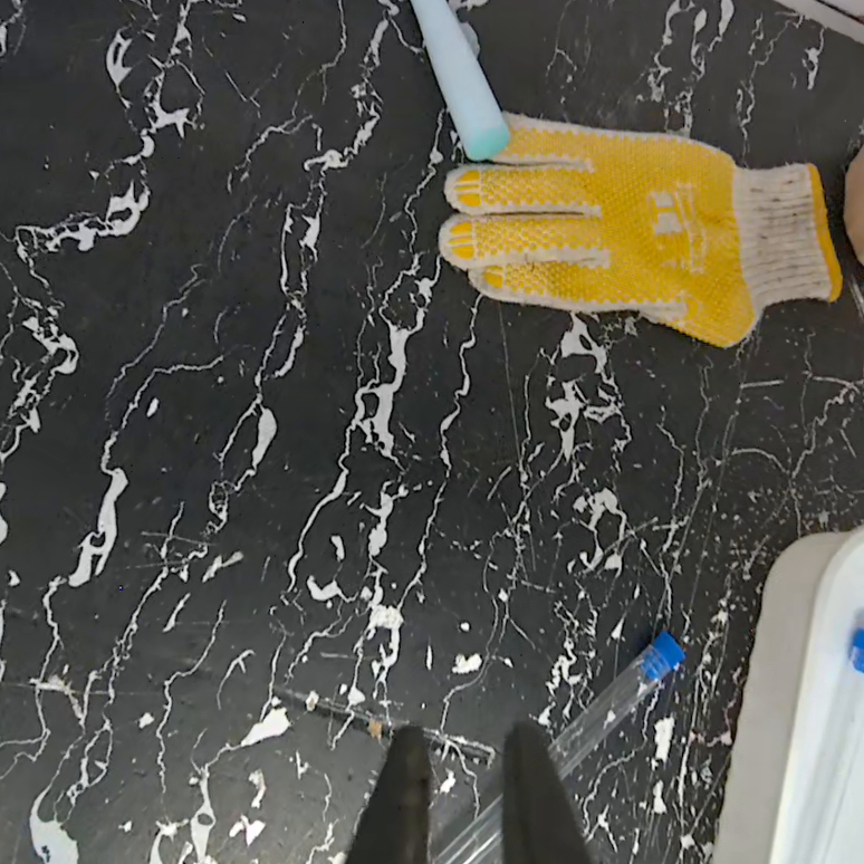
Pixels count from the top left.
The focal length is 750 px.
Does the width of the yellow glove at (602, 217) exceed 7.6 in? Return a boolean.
False

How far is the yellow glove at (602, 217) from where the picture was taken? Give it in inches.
I'd say 16.1 in.

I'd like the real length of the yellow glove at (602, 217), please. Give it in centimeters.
It's about 23.5 cm long.

